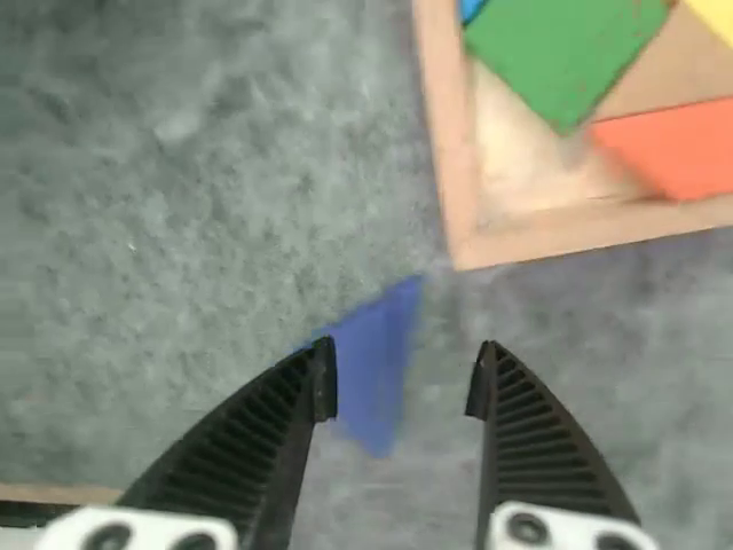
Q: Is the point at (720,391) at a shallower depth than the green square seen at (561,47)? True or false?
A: False.
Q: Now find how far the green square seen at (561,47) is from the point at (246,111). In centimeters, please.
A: 8.1 cm.
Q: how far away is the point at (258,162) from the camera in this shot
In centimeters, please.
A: 14.5 cm.
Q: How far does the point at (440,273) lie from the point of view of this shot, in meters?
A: 0.159 m.
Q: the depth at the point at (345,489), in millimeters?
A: 187 mm.
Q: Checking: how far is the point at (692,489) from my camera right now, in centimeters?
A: 19.7 cm.
